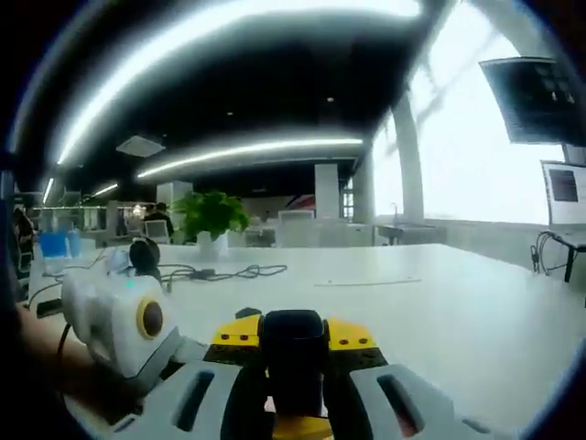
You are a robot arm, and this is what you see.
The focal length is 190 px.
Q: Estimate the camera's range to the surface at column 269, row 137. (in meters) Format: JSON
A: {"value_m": 3.69}
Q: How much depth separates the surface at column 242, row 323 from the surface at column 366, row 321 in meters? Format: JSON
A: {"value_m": 0.20}
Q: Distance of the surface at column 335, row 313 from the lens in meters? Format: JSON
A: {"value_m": 0.34}
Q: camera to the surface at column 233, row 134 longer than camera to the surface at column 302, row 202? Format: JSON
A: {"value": false}
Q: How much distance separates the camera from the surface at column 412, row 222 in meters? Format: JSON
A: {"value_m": 2.22}
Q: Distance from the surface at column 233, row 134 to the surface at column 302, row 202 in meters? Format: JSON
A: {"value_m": 2.61}
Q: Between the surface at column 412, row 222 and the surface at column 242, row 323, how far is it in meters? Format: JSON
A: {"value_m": 2.58}
